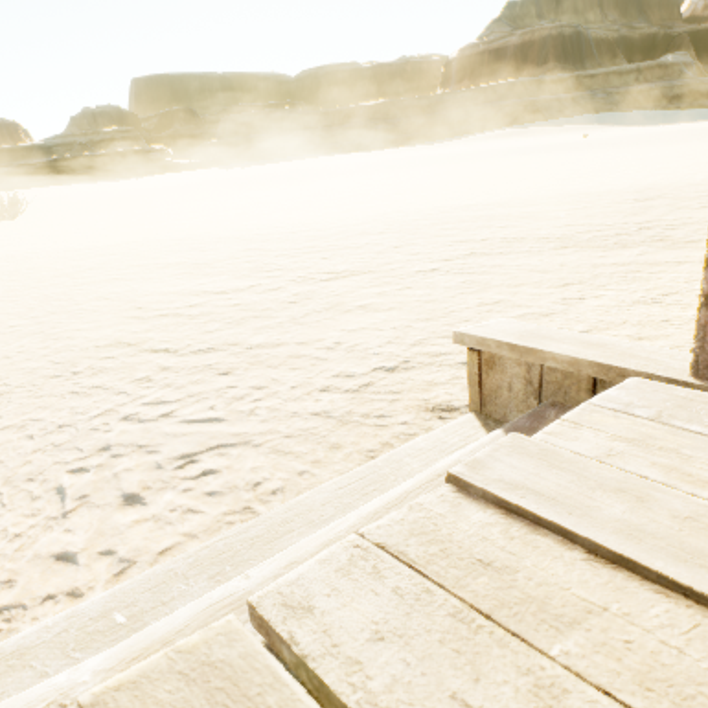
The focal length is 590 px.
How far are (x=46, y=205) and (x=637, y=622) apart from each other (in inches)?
1240

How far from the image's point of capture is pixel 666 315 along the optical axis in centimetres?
350

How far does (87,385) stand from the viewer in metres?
3.00

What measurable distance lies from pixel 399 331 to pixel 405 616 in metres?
2.76

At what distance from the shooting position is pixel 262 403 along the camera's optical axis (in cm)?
264

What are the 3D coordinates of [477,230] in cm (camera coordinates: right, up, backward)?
(138, 144, -709)

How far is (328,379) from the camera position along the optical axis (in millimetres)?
2874

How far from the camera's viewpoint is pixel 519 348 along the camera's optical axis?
1.86 m

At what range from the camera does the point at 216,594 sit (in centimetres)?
112

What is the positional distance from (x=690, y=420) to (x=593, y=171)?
14.2m

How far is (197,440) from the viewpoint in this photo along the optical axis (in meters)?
2.32

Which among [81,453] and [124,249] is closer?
[81,453]

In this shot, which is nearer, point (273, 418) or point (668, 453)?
point (668, 453)

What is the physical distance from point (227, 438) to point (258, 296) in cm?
251

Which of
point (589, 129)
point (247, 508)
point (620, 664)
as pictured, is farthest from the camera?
point (589, 129)

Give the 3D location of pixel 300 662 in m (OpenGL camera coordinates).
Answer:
(-0.07, -0.41, -0.77)

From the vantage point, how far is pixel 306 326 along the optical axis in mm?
3785

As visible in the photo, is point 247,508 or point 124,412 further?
point 124,412

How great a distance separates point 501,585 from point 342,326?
291 centimetres

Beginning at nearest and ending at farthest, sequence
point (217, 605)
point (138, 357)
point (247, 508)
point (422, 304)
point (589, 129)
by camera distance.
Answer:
point (217, 605) → point (247, 508) → point (138, 357) → point (422, 304) → point (589, 129)

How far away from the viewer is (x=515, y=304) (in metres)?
3.94

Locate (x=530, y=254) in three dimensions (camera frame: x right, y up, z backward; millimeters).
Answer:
(1525, 886, -5463)

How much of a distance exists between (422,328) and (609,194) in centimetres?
721
